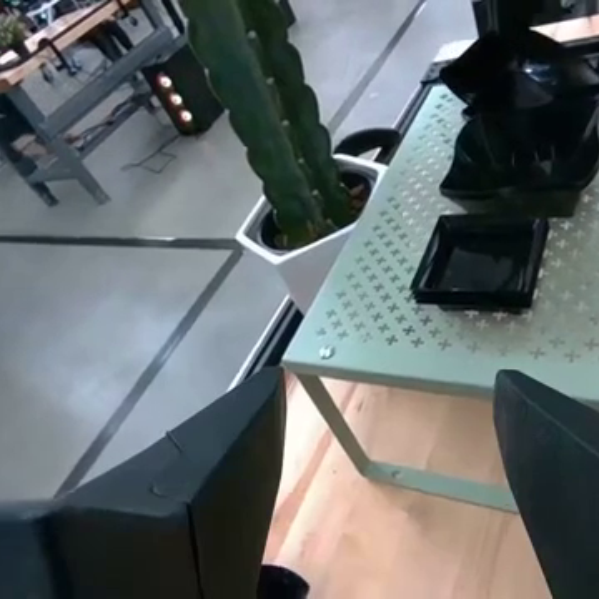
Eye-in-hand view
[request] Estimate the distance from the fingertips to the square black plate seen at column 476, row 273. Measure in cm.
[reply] ~19.6 cm
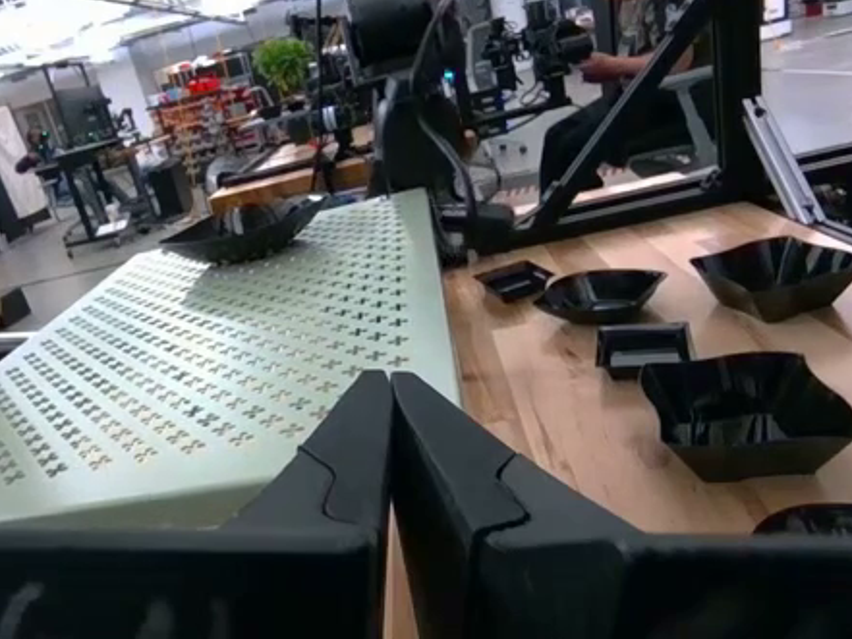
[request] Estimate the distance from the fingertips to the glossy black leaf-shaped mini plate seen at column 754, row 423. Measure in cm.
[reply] ~43.7 cm
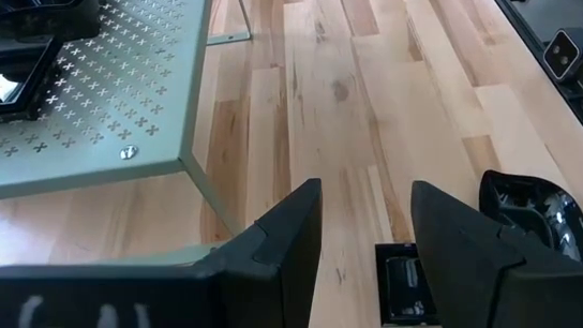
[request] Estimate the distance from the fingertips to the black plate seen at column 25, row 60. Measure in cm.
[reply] ~24.5 cm
